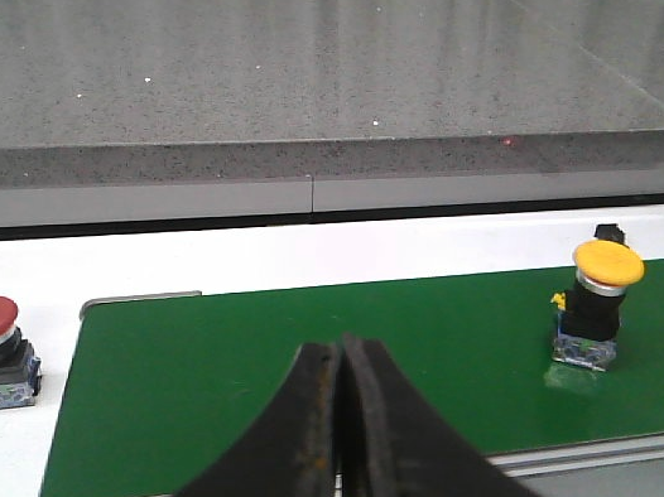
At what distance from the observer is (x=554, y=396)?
1.190ft

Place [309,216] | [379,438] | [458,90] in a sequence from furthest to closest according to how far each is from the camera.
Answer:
[458,90], [309,216], [379,438]

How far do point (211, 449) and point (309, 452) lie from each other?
27.2 cm

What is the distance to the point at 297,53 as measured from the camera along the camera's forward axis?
2.508 ft

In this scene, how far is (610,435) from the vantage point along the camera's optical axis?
0.34m

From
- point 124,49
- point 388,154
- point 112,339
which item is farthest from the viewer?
point 124,49

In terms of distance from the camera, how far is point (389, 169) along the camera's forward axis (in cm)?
60.1

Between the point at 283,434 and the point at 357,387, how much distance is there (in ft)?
0.07

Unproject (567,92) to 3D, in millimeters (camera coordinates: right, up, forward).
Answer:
(258, 171, 678)

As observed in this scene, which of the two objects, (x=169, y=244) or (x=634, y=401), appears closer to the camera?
(x=634, y=401)

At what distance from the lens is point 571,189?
2.165ft

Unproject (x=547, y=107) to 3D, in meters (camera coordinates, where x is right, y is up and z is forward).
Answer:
(0.224, 0.147, 0.644)

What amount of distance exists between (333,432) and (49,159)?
0.53 m

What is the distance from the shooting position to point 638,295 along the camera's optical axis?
0.44 meters

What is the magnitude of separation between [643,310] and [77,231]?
1.627 feet

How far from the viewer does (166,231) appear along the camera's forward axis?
61.5 cm

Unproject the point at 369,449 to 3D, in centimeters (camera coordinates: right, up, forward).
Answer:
(0.5, -2.6, 8.1)

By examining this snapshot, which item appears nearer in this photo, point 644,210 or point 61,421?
point 61,421

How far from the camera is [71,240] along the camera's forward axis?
0.59 meters

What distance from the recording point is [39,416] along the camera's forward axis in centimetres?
43.1

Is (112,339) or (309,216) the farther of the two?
(309,216)

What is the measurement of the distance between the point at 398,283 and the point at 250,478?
0.38 m

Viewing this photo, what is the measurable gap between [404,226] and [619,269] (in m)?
0.30
